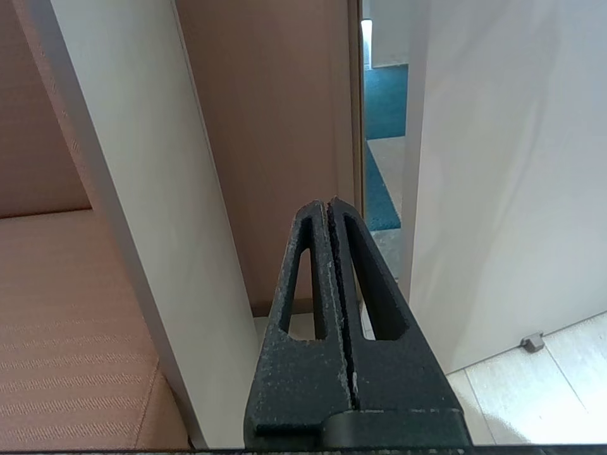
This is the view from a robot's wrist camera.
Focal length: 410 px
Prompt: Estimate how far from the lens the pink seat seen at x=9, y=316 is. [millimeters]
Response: approximately 551 millimeters

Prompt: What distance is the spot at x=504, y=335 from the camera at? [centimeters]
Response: approximately 90.1 centimeters

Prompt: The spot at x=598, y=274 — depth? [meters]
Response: approximately 0.884 meters

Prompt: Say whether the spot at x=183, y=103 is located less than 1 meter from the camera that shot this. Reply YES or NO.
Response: YES

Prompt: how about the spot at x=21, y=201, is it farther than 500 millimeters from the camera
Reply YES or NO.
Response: YES

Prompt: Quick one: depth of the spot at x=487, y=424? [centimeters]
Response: approximately 81.8 centimeters

